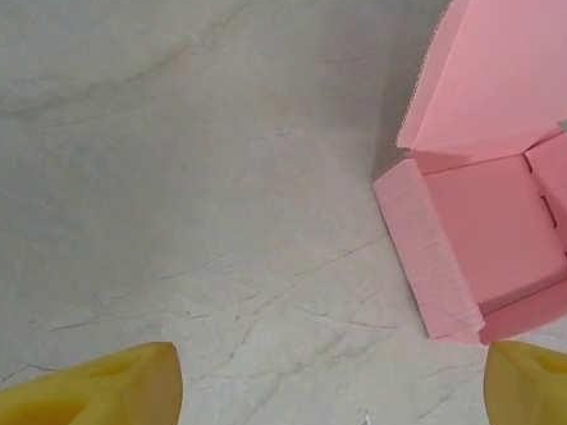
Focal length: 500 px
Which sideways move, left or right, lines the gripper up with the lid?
right
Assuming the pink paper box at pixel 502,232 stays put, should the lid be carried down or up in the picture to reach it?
down
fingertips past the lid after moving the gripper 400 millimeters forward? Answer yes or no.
yes
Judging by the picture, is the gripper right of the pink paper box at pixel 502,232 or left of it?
left
